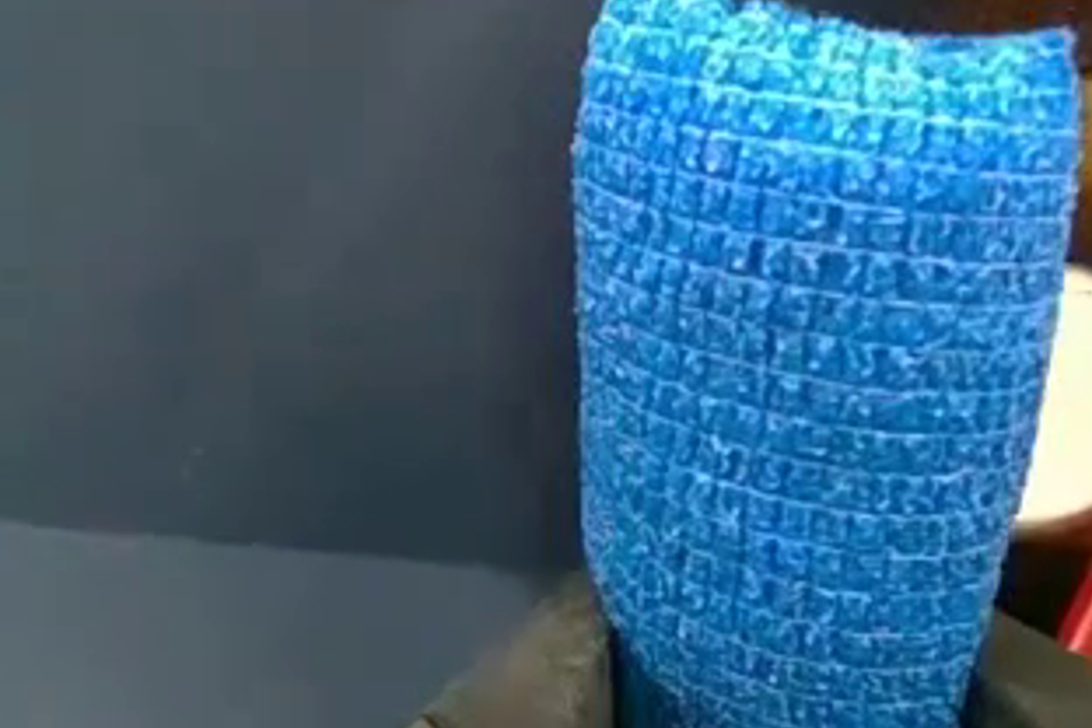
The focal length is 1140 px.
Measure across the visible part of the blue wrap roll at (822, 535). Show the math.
Actual span ≈ 3.0 cm
Edge pixels: (581, 504), (1001, 558)
Span in pixels = √((1001 - 581)² + (558 - 504)²) = 423 px
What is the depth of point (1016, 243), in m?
0.069
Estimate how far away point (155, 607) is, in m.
0.166
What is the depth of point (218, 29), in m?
0.151
